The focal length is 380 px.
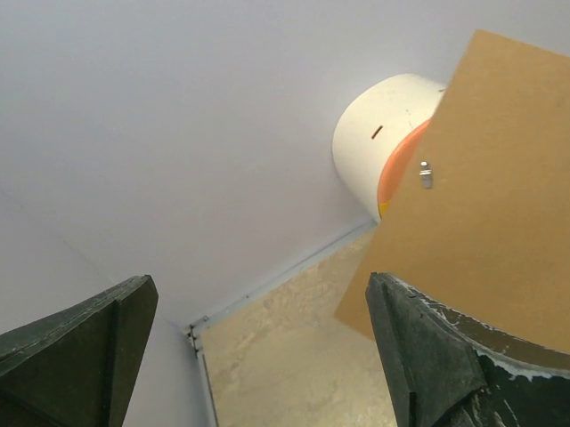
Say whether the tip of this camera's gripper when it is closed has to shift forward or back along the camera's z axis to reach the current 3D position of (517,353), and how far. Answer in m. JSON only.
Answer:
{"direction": "back", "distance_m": 0.075}

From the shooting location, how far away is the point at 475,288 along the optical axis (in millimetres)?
338

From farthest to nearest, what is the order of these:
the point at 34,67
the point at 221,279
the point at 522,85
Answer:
the point at 221,279 → the point at 34,67 → the point at 522,85

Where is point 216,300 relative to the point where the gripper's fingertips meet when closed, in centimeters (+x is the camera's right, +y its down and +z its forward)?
(-13.0, 15.0, 62.6)

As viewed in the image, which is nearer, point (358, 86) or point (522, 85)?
point (522, 85)

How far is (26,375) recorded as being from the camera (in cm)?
7.2

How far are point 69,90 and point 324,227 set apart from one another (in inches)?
18.88

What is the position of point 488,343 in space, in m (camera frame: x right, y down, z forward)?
(0.042, 0.027, 0.079)

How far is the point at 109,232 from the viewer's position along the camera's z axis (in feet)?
2.040

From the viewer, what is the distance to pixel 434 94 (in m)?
0.539

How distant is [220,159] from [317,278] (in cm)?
28.8

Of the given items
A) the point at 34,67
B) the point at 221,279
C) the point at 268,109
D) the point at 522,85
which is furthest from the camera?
the point at 221,279

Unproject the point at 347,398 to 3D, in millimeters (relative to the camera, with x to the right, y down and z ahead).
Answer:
(92, 271, 557)

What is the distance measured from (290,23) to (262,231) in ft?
1.155

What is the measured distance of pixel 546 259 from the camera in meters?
0.311

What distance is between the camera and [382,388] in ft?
1.782

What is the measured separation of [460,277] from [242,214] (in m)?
0.415

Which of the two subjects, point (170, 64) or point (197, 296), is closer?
point (170, 64)

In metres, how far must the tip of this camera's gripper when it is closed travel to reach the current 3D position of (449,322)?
0.073

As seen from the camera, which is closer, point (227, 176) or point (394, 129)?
point (394, 129)

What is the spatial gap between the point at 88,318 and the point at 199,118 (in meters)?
0.508

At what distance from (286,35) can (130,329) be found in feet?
1.686

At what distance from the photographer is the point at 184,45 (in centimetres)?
51.3

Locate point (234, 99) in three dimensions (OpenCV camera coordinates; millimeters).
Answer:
(-75, -170, 569)

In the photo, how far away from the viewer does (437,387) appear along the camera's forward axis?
0.089m

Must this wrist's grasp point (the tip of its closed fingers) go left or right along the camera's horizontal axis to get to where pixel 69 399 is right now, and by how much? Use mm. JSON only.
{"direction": "left", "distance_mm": 41}

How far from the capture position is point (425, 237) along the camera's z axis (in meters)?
0.348
